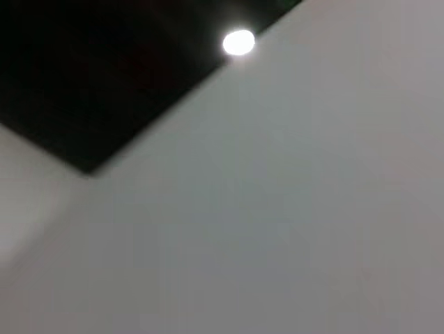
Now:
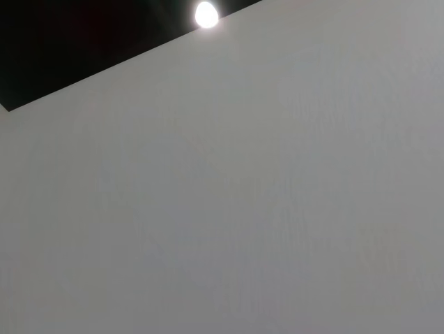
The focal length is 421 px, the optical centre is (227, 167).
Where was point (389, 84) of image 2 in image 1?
out of view
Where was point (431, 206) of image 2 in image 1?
out of view
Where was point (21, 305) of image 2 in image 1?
out of view
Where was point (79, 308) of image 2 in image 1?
out of view
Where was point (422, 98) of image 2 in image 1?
out of view
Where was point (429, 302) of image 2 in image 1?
out of view
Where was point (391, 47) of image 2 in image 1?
out of view
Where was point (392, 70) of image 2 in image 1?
out of view
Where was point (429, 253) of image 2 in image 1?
out of view
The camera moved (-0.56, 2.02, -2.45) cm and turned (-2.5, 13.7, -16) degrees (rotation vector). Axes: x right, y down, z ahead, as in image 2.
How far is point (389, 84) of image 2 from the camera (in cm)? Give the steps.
Match in image 1: out of view, so can't triangulate
Depth by eye: about 65.1 cm
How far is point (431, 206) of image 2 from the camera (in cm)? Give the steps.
Match in image 1: out of view, so can't triangulate
Depth by eye: about 49.8 cm
